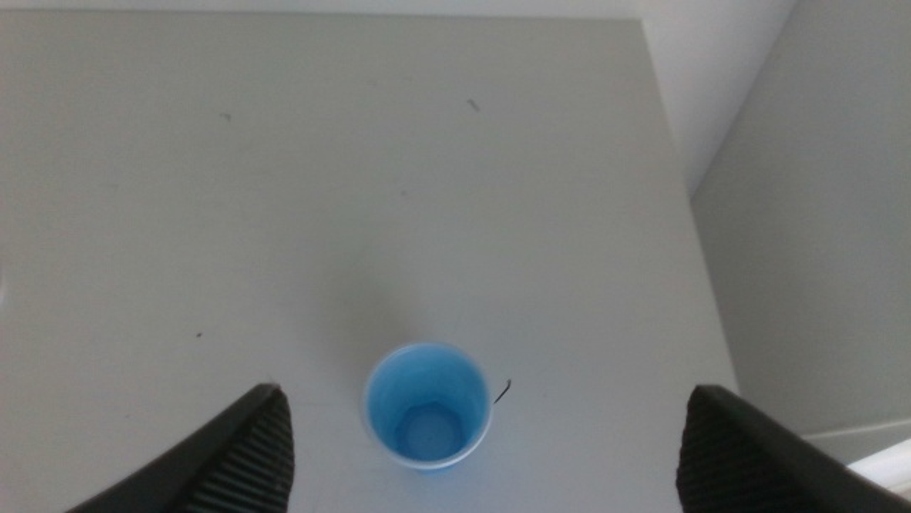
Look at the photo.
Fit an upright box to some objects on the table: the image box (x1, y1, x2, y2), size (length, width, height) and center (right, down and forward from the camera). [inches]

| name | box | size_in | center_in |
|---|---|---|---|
| blue plastic cup | [363, 342, 493, 470] | [2.6, 2.3, 3.0] | [-0.6, 3.7, 15.1] |

